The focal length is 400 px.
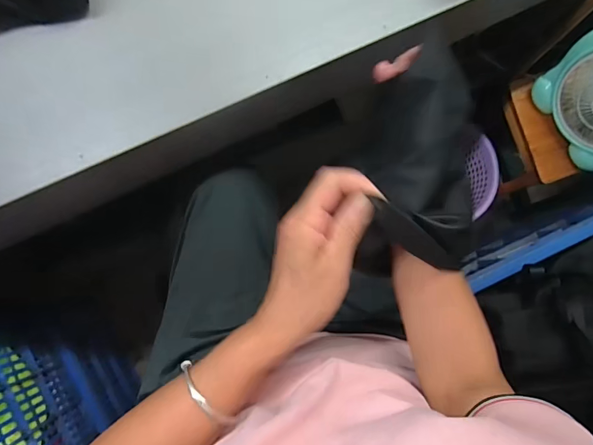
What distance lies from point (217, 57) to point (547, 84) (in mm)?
660

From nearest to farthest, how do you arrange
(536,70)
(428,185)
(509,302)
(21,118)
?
(428,185) < (21,118) < (509,302) < (536,70)

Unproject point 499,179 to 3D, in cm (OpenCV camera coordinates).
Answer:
(48.2, -10.0, 92.2)

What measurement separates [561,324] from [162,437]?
662mm

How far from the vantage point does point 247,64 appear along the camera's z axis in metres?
0.465

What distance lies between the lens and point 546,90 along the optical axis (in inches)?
30.43

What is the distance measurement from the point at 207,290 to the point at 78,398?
476mm

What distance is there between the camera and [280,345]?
0.935 feet

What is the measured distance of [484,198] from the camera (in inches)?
36.98

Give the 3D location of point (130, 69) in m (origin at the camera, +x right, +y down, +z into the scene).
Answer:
(-0.175, -0.162, 0.454)

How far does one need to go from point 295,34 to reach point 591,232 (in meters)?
0.647

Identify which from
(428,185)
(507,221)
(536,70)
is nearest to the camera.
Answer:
(428,185)

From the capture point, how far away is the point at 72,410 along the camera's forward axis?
2.438ft

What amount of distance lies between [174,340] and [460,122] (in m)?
0.379

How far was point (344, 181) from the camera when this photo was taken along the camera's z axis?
29.2 centimetres

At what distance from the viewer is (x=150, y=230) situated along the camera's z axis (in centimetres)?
105.0

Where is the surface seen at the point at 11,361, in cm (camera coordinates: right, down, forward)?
(-45.8, 22.8, 66.3)

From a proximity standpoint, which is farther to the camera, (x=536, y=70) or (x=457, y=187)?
(x=536, y=70)

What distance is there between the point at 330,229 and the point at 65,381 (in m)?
0.727

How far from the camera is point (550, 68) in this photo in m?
0.757

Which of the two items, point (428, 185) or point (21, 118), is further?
point (21, 118)

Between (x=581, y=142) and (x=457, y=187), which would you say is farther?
(x=581, y=142)

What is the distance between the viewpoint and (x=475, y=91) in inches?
35.51
